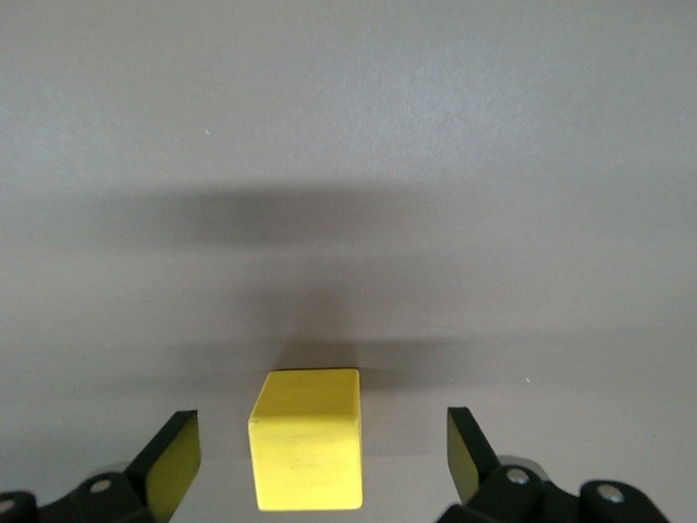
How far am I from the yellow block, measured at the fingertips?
2.8 centimetres.
